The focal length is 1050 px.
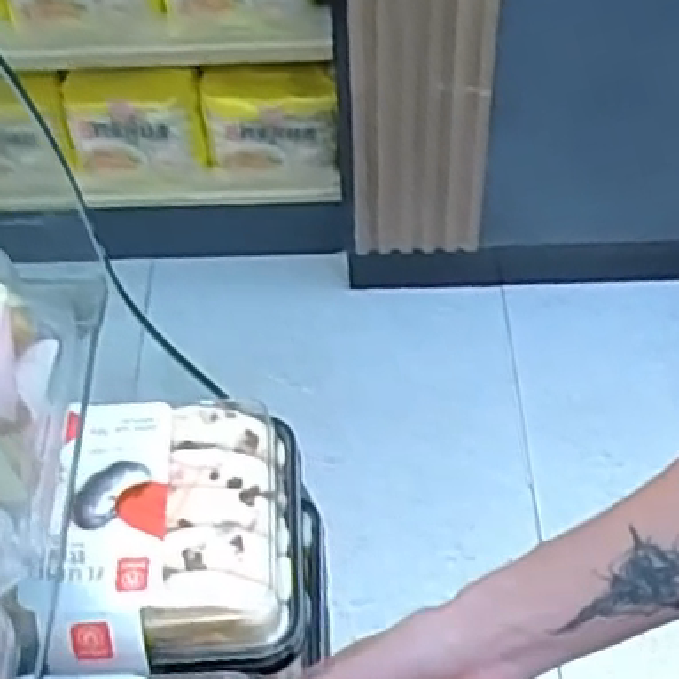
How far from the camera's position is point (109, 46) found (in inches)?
61.14

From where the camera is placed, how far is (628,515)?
422mm

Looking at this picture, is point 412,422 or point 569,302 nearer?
point 412,422

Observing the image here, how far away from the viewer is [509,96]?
1528mm

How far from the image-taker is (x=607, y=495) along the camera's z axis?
1.534 m

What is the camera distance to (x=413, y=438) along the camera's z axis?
1526 millimetres

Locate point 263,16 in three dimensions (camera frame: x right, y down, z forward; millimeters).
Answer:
(-106, -450, 1500)

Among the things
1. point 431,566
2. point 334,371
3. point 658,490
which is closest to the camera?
point 658,490

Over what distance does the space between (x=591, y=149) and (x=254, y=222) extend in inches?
21.62

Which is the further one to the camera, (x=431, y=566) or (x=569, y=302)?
(x=569, y=302)

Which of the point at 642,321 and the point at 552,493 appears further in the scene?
the point at 642,321

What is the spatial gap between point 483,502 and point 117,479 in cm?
99.6

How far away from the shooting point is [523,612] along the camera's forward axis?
1.439 ft

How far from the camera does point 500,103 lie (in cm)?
153.1

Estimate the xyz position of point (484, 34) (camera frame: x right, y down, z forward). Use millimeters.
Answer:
(193, -404, 1415)

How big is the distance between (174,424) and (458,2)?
91.9 centimetres

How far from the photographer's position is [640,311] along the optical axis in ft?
5.588

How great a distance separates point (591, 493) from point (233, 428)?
1039 millimetres

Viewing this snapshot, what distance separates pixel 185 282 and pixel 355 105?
40.3cm

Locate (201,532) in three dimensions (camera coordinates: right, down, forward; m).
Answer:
(-0.073, 0.101, 0.546)

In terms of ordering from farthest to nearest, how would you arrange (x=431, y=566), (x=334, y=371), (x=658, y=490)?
(x=334, y=371) → (x=431, y=566) → (x=658, y=490)

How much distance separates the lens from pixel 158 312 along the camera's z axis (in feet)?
5.608

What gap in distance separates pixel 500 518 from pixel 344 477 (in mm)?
231
